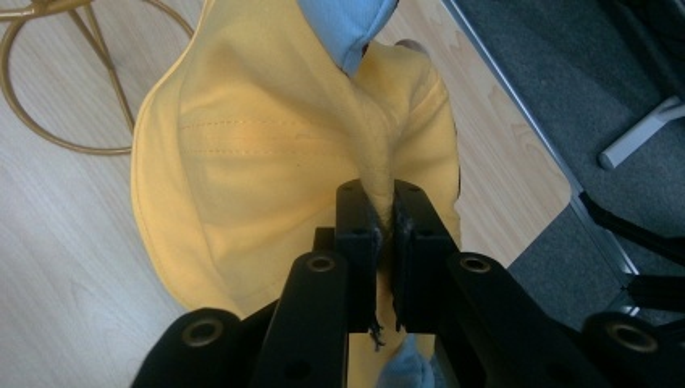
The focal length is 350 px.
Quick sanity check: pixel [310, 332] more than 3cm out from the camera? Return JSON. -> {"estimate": true}
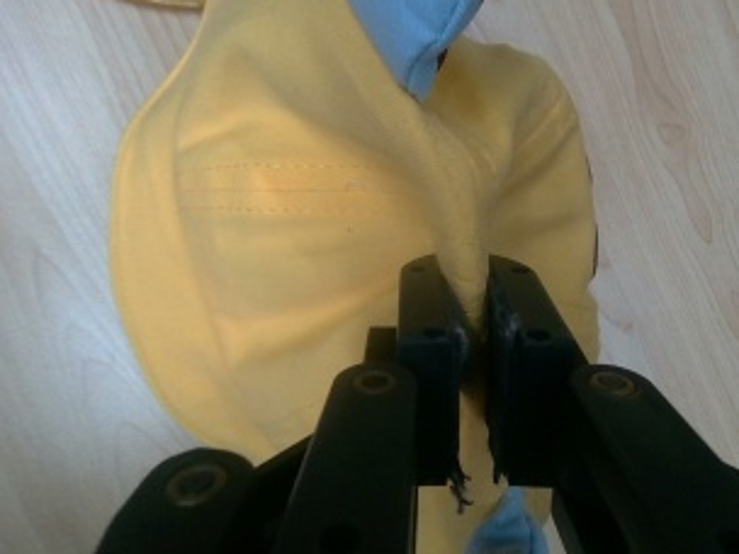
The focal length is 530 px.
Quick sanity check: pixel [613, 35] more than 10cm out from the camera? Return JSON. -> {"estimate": true}
